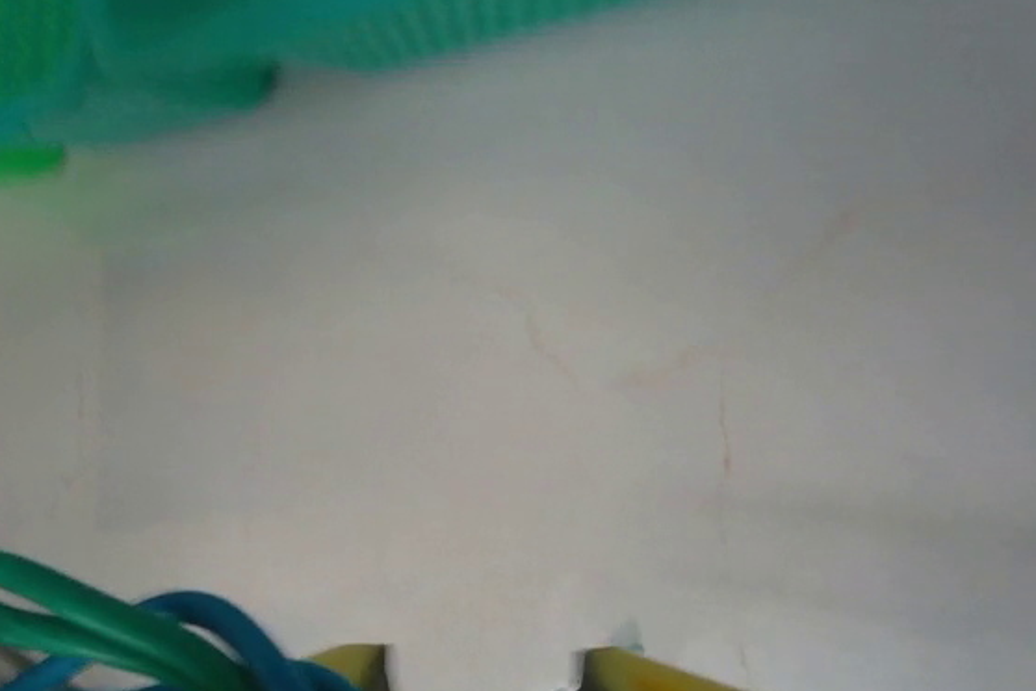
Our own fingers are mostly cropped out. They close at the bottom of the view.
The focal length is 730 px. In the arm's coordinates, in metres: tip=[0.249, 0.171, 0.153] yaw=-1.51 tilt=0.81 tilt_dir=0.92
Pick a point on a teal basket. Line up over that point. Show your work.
Teal basket: pixel (461, 10)
Spot straight below the gripper: (801, 552)
Error right in the image ≈ -0.082 m
Error up in the image ≈ 0.161 m
Image right, in the arm's axes = (cos(yaw), sin(yaw)) = (cos(-1.51), sin(-1.51)) = (0.061, -0.998)
Image up, in the arm's axes = (-sin(yaw), cos(yaw)) = (0.998, 0.061)
Move = error right * image right + error up * image up = -0.082 * (0.061, -0.998) + 0.161 * (0.998, 0.061) = (0.156, 0.092) m
New position = tip + move = (0.249, 0.171) + (0.156, 0.092) = (0.405, 0.263) m
Distance to move = sqrt(0.156^2 + 0.092^2) = 0.181 m
Lined up to begin with (within 0.02 m)? 0.181 >= 0.02, so no
